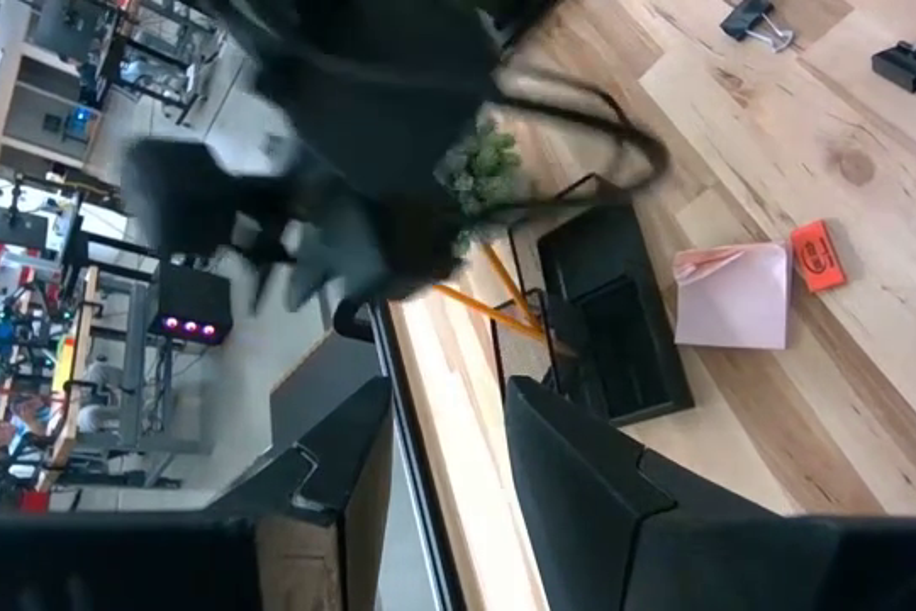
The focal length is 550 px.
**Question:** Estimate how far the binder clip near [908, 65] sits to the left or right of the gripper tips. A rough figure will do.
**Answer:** Roughly 31 centimetres right.

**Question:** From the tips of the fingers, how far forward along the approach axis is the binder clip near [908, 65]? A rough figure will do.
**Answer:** About 29 centimetres along the axis.

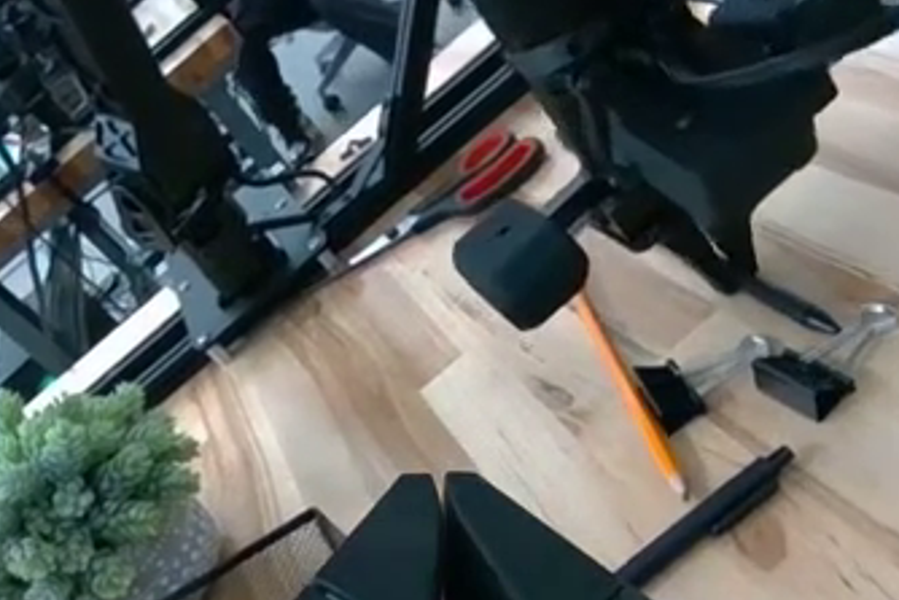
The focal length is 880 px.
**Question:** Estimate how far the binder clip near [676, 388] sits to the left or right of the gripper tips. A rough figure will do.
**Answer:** Roughly 12 centimetres right.

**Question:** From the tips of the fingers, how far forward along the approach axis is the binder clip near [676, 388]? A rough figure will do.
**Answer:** About 25 centimetres along the axis.

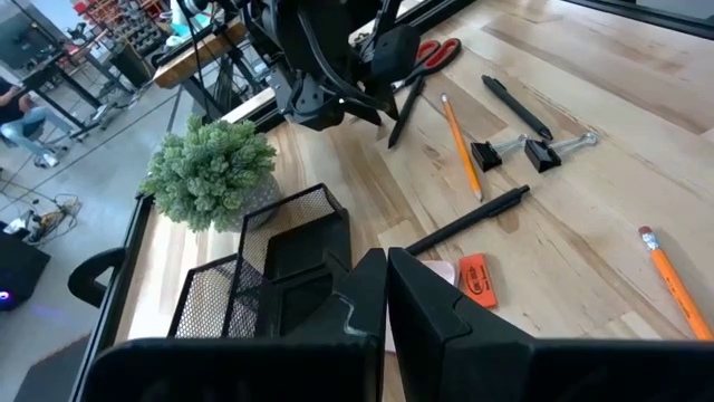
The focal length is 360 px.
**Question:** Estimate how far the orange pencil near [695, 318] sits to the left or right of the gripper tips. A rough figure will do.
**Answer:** Roughly 18 centimetres right.

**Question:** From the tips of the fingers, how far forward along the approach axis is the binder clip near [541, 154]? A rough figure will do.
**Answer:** About 23 centimetres along the axis.

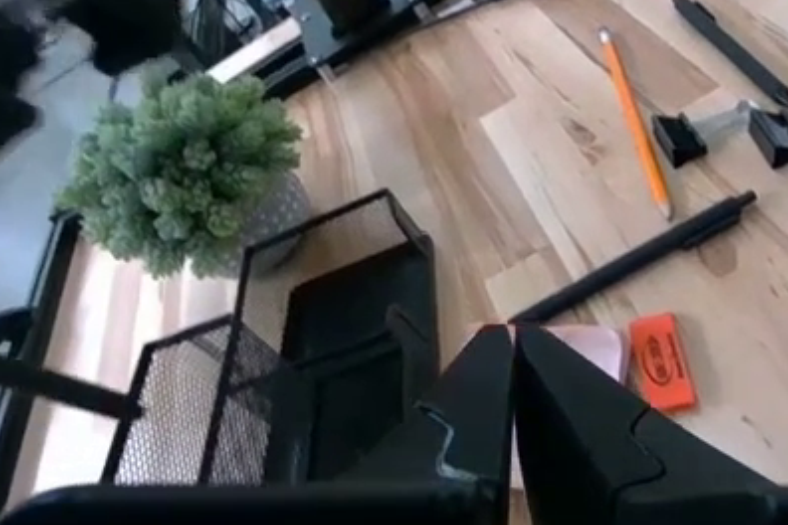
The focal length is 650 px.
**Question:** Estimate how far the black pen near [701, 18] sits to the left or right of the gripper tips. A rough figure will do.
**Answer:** Roughly 14 centimetres right.

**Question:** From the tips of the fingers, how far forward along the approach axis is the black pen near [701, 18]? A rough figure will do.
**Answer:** About 35 centimetres along the axis.

